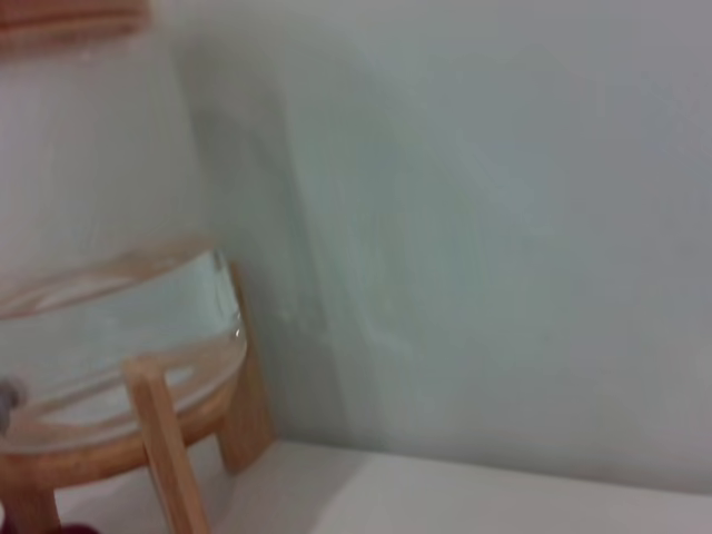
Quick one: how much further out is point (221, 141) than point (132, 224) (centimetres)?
About 12.5 centimeters.
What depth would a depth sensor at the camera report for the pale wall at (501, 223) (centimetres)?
About 37.9 centimeters.
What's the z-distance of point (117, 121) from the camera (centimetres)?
About 31.8 centimeters.
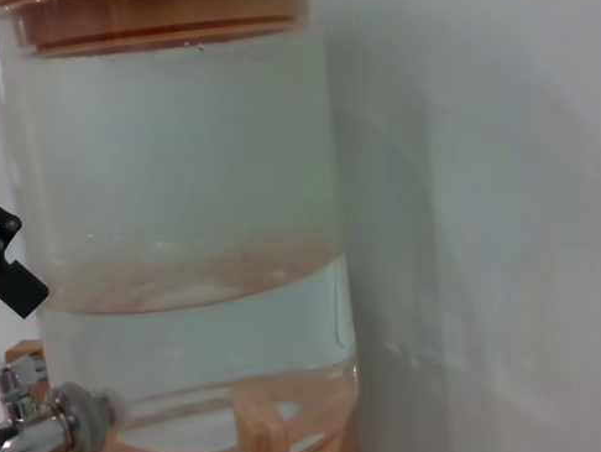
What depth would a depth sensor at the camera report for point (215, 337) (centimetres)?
About 31.4 centimeters.
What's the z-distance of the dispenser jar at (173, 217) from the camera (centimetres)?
About 30.4 centimeters.
